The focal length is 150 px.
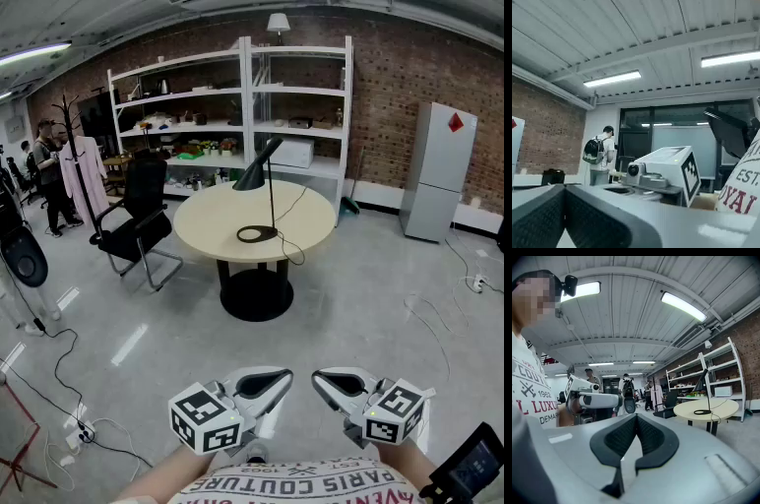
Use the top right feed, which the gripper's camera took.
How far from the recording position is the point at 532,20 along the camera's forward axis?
142.7cm

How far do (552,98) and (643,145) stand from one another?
2.642 metres

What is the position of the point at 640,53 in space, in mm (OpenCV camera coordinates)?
(121, -1016, 2208)

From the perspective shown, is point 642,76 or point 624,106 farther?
point 624,106

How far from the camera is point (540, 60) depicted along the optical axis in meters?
2.348

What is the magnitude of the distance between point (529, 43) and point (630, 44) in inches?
66.47

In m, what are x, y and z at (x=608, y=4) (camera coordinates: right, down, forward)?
(-0.181, -1.379, 1.478)

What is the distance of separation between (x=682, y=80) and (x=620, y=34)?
1.825 m

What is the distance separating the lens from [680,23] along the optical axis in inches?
72.54

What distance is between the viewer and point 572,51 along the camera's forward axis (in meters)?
2.251

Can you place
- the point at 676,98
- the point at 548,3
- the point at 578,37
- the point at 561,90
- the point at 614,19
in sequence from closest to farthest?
the point at 548,3 → the point at 614,19 → the point at 578,37 → the point at 561,90 → the point at 676,98

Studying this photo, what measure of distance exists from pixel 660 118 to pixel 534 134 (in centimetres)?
315.0

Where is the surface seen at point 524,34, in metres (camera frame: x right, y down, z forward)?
(-1.582, -1.453, 1.631)

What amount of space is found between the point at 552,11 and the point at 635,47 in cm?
132.4

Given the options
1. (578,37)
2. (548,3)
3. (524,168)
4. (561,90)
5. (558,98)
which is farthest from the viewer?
(558,98)

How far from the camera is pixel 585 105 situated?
3953 millimetres

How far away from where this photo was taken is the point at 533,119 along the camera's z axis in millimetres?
2714

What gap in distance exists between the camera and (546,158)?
3070 mm

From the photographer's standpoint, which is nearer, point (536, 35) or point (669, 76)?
point (536, 35)

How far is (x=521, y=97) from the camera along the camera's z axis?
2.416m

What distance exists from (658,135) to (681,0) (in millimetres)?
3053

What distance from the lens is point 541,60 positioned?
2.387 metres

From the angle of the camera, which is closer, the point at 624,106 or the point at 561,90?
the point at 561,90
